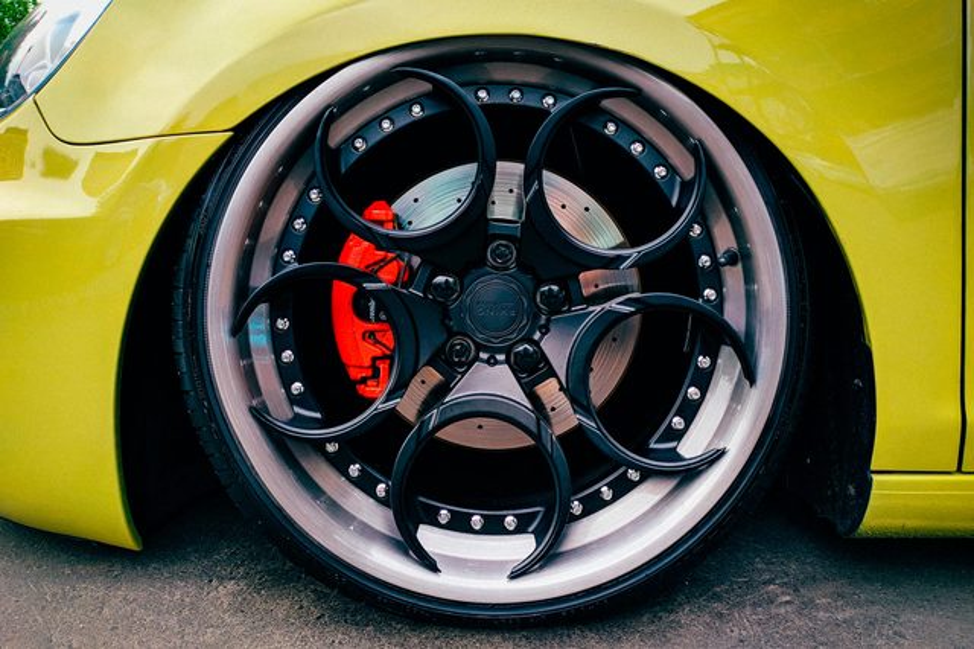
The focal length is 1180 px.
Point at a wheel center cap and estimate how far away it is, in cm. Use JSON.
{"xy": [495, 310], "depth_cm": 116.4}
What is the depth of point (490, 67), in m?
1.147
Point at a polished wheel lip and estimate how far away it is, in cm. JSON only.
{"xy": [580, 533], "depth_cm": 120.0}
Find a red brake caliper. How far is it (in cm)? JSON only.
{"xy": [366, 311], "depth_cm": 124.3}
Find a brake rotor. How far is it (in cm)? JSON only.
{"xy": [594, 284], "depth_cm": 124.7}
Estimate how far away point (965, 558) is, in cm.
130.1
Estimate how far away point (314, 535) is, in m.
1.165
